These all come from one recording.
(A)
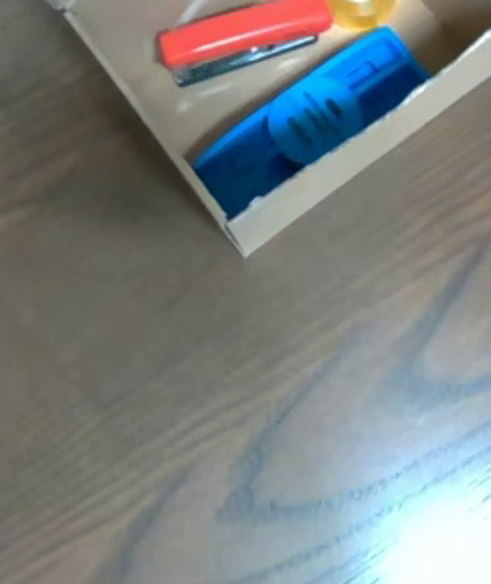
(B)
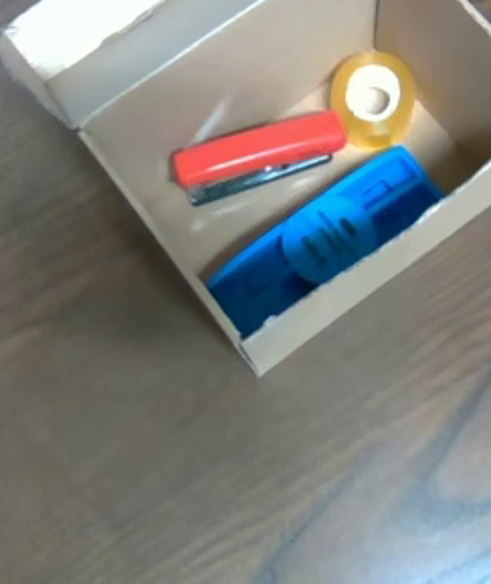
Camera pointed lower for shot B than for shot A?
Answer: No
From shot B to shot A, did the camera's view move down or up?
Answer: Down
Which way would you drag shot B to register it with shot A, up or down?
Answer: Up
